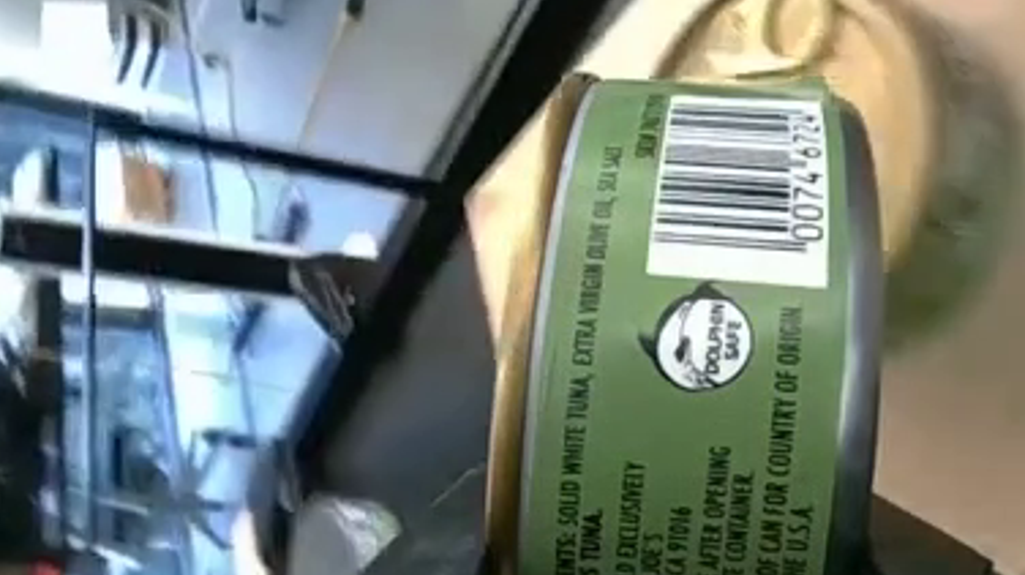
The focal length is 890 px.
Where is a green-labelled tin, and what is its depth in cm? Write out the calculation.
Position in the image: (699, 459)
Edges: (528, 400), (873, 427)
Size in pixels = sqrt((873 - 528)**2 + (427 - 400)**2) = 346 px
Real size ~ 3.2 cm
Distance from the camera = focal length * real size / size in pixels = 890 * 3.2 / 346 = 8.2 cm
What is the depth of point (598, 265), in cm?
8.6
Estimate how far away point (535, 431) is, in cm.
8.4
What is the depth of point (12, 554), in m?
1.911
